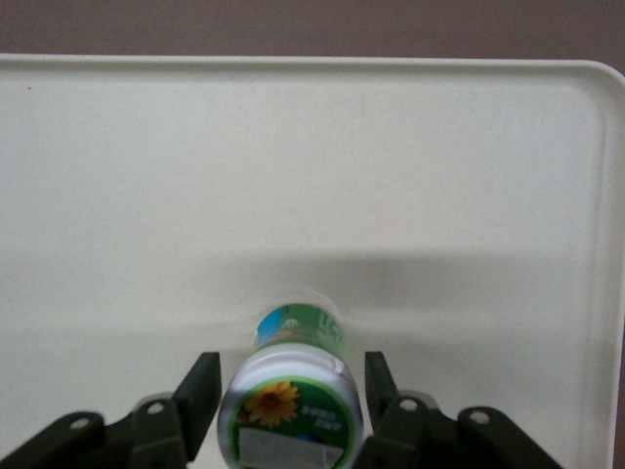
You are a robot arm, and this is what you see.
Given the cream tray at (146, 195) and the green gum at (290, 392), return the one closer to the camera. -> green gum
